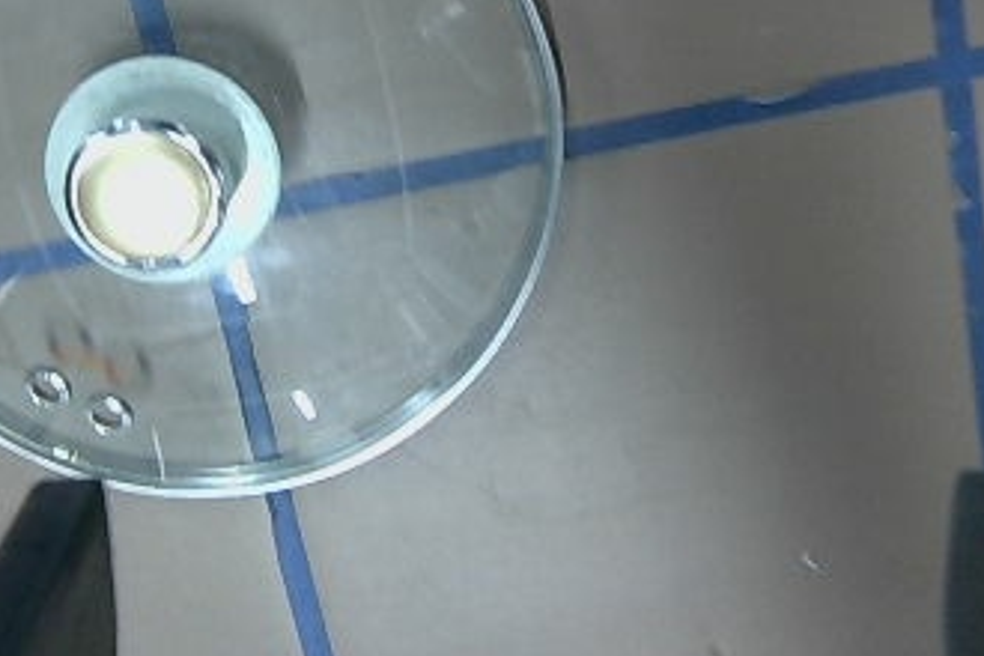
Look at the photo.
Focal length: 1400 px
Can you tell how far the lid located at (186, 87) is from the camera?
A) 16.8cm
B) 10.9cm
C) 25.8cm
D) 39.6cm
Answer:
D
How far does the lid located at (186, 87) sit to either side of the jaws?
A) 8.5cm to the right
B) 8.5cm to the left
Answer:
B
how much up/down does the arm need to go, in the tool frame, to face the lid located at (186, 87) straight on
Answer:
1.3cm up
